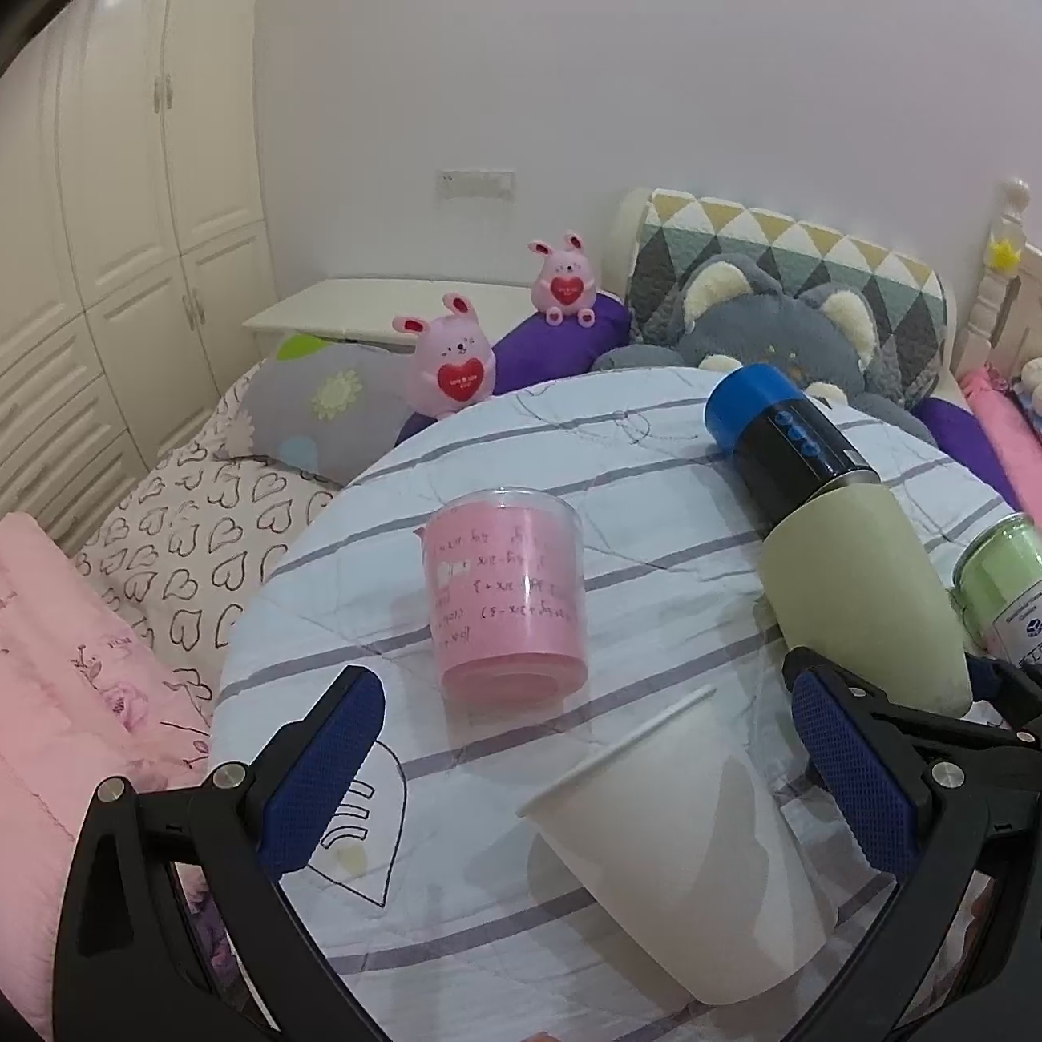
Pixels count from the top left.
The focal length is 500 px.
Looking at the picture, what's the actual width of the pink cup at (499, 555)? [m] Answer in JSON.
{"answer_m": 0.06}

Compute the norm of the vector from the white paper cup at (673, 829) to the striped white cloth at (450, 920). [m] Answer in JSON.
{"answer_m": 0.09}

